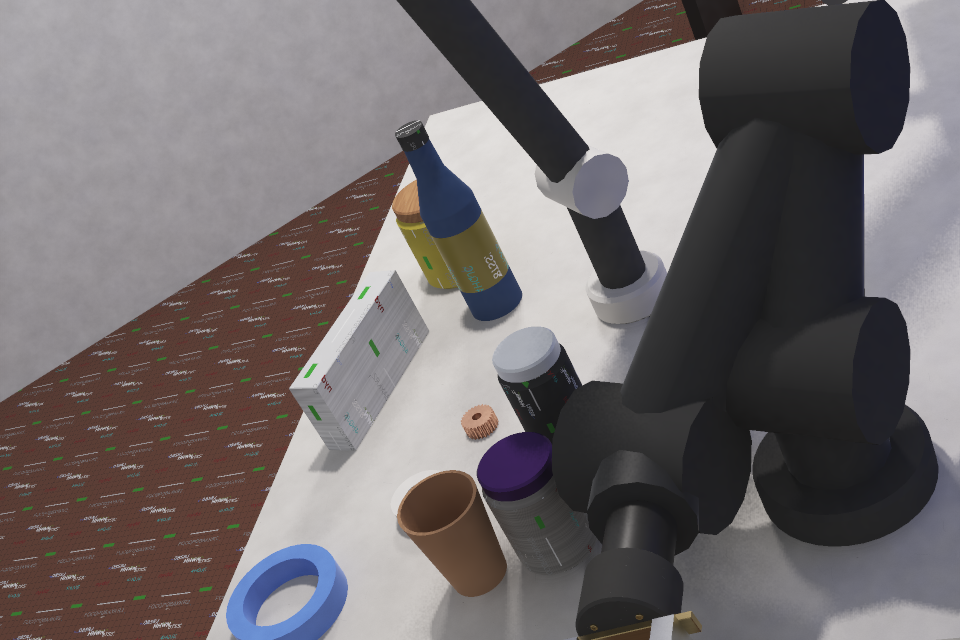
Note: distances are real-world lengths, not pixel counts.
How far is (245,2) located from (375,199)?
0.636 m

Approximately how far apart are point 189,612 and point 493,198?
4.441ft

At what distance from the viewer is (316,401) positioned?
4.216ft

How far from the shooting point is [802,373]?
0.902m

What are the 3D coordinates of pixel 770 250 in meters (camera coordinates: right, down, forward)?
(0.205, -0.049, 0.914)

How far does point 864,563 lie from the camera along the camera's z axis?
0.956 m

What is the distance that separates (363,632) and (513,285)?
0.439 m

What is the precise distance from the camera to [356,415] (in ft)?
4.330

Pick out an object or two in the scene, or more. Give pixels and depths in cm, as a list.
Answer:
- gear (479, 421): 124.8 cm

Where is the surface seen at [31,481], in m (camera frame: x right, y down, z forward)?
(-1.114, 0.401, 3.220)

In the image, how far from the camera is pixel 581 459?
964 mm

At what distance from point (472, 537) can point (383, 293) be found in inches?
15.30

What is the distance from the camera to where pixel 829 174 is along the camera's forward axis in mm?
896

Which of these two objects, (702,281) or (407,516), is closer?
(702,281)

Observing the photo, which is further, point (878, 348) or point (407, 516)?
point (407, 516)

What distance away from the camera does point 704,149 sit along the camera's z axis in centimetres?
149.6

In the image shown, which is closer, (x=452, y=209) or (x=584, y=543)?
(x=584, y=543)

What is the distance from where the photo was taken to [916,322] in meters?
1.131
